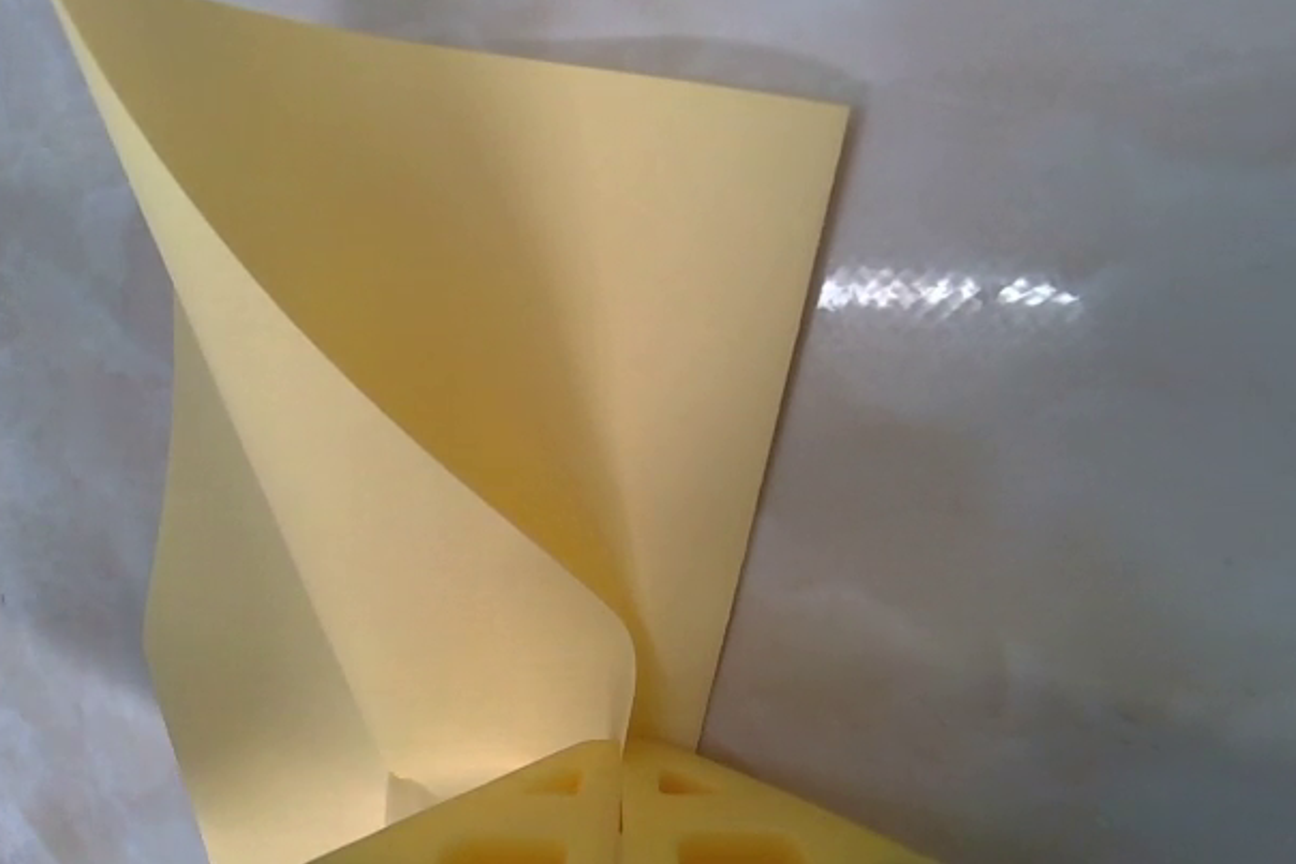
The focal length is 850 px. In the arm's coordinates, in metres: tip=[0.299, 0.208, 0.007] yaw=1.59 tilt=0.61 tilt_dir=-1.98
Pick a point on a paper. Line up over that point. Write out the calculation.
Paper: at (494, 290)
Where the gripper would land: (637, 774)
Gap right in the image ≈ -0.012 m
Gap up in the image ≈ 0.054 m
Image right, in the arm's axes = (cos(yaw), sin(yaw)) = (cos(1.59), sin(1.59)) = (-0.019, 1.000)
Image up, in the arm's axes = (-sin(yaw), cos(yaw)) = (-1.000, -0.019)
Move = gap right × image right + gap up × image up = -0.012 × (-0.019, 1.000) + 0.054 × (-1.000, -0.019) = (-0.054, -0.013) m
Target = tip + move = (0.299, 0.208) + (-0.054, -0.013) = (0.245, 0.195) m
Distance to move = √((-0.054)² + (-0.013)²) = 0.056 m
Lined up already (within 0.02 m)? 0.056 ≥ 0.02, so no
